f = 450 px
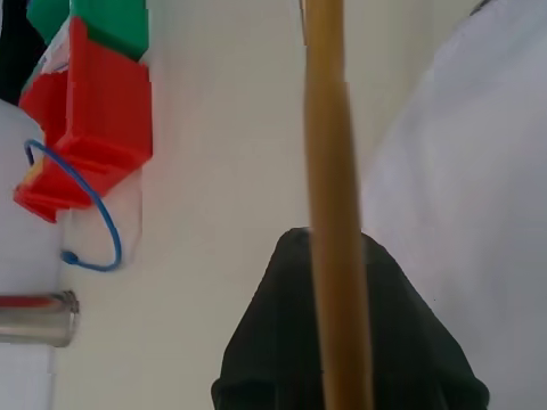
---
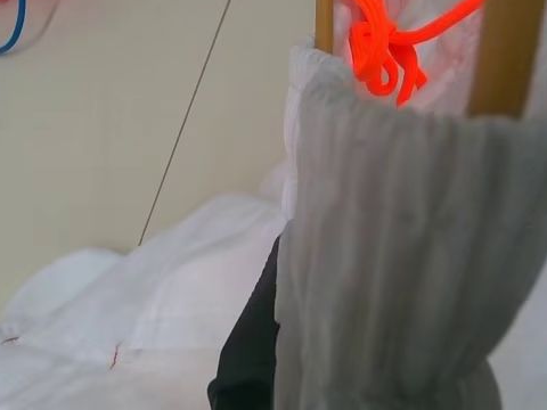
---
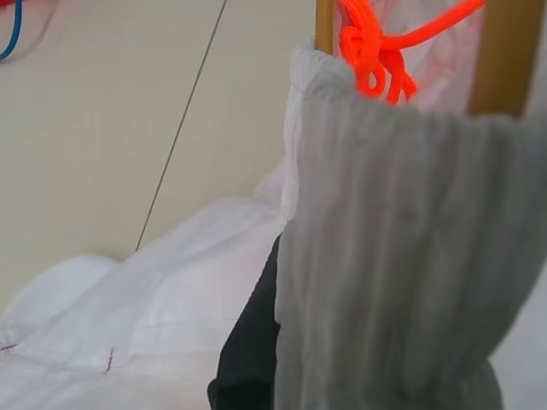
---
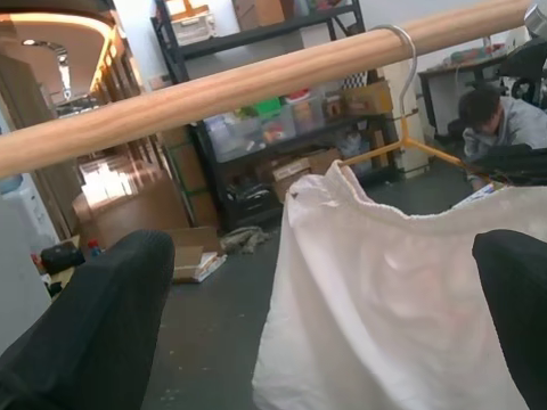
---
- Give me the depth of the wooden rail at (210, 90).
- 12.1 inches
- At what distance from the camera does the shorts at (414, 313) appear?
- 14.3 inches
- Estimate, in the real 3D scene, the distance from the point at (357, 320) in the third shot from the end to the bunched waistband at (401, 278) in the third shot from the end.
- 0.3 inches
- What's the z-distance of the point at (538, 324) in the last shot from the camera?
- 3.1 inches
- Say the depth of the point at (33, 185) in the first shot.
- 16.7 inches
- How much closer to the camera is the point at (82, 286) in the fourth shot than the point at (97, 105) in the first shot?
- 12.8 inches
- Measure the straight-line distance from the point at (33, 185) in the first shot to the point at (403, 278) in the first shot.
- 16.8 inches
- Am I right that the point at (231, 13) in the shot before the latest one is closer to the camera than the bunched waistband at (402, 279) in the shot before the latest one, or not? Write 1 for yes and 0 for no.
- 0
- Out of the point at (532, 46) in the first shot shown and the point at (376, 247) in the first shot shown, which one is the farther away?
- the point at (532, 46) in the first shot shown
